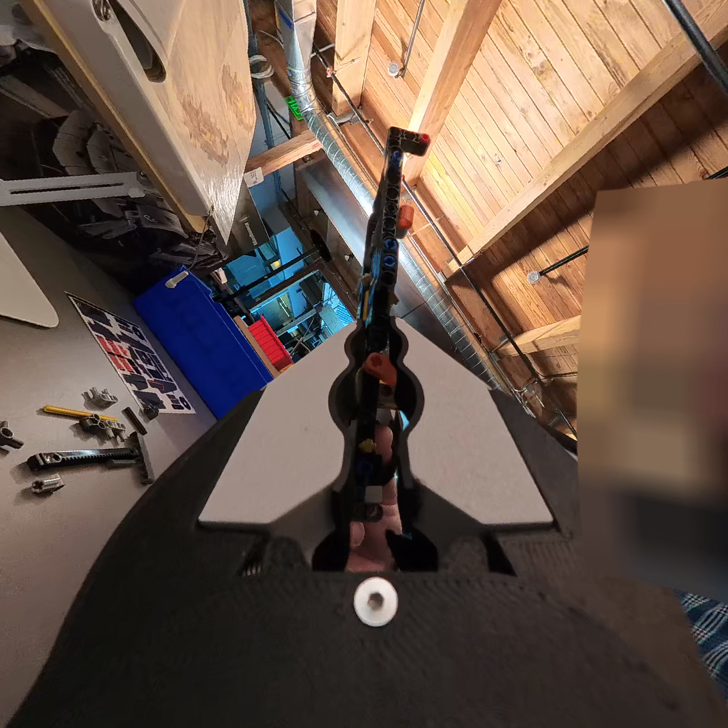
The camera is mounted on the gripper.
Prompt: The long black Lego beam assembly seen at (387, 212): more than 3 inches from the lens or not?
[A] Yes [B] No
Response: [A]

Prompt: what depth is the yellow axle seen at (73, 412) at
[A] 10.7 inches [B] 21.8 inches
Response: [A]

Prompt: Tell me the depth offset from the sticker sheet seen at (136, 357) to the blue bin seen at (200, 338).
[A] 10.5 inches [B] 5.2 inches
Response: [B]

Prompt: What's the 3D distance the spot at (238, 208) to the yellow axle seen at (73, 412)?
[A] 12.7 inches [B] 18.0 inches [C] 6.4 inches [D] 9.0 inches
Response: [B]

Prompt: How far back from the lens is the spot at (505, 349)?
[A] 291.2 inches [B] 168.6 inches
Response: [B]

